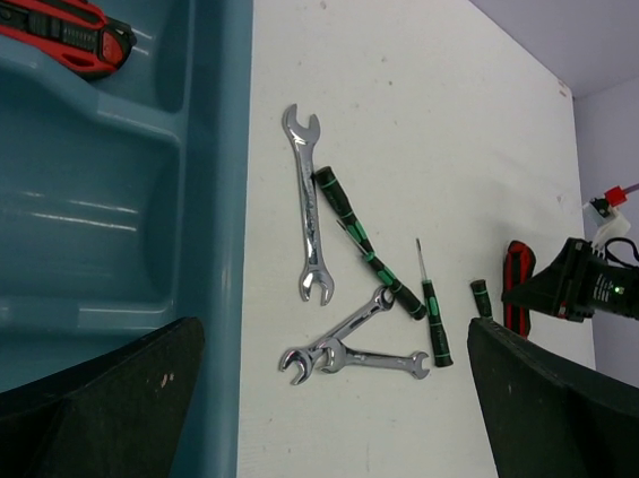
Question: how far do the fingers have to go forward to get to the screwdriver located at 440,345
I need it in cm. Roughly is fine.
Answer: 17

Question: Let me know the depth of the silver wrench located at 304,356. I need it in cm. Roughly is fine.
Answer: 38

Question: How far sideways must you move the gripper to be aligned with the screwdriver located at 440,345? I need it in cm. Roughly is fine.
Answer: right 10

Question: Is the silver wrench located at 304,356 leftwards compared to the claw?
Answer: yes

